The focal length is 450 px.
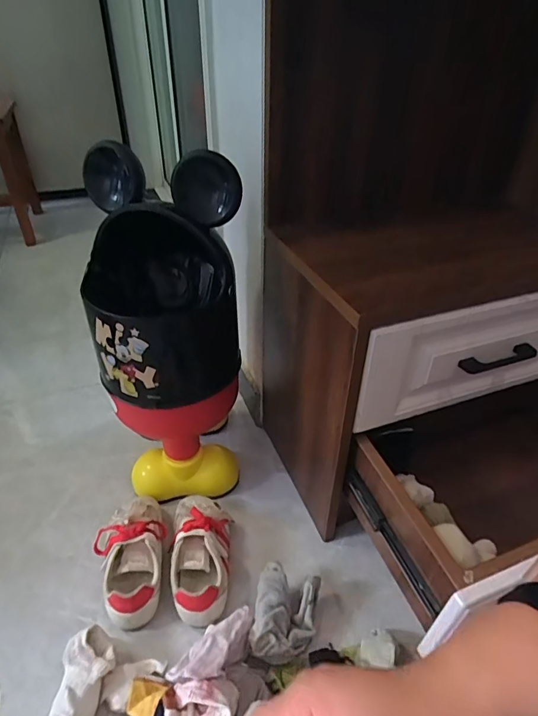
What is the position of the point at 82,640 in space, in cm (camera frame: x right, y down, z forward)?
(-23.8, 36.2, 57.6)

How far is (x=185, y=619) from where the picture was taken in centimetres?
64.1

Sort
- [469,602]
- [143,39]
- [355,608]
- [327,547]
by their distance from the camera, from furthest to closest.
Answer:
[143,39], [327,547], [355,608], [469,602]

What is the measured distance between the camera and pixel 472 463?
0.729 m

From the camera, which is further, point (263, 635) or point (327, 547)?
point (327, 547)

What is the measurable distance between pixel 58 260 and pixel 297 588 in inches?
55.03

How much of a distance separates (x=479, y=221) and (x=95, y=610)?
90.1cm

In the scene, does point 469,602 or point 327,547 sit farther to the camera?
point 327,547

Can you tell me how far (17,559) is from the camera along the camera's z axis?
0.723 metres

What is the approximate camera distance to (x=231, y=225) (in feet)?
2.813

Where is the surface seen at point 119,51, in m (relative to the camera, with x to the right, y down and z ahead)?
(-0.731, -1.504, 2.210)

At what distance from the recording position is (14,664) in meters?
0.601

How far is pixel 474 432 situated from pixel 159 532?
537 mm

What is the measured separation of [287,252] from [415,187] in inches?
13.63

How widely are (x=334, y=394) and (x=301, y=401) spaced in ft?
0.471

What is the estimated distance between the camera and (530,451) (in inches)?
29.60

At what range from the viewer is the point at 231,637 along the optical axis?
56.3cm

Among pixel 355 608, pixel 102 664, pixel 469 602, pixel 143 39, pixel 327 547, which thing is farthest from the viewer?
pixel 143 39

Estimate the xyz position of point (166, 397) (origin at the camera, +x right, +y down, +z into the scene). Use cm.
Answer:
(-17.3, 6.7, 76.1)

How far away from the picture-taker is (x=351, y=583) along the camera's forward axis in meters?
0.708

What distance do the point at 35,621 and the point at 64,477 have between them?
10.66 inches

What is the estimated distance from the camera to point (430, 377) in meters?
0.610
